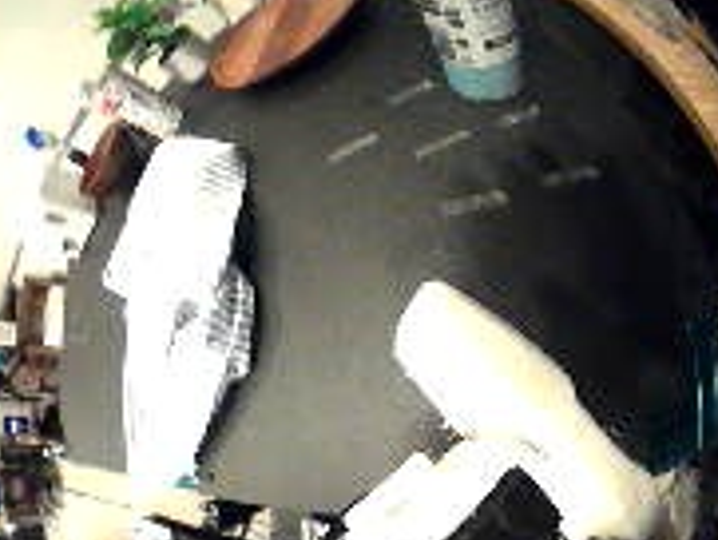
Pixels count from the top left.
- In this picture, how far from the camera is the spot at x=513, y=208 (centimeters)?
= 22.5
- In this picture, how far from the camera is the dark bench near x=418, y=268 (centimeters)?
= 24.0
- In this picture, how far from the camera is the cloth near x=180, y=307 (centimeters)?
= 25.7
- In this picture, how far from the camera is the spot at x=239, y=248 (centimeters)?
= 32.8
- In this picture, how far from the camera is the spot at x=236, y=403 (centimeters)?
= 26.4
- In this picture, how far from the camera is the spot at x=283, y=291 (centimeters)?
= 28.3
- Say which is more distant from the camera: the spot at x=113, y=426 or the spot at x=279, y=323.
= spot at x=113, y=426
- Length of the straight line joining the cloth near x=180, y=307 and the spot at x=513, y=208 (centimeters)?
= 30.1
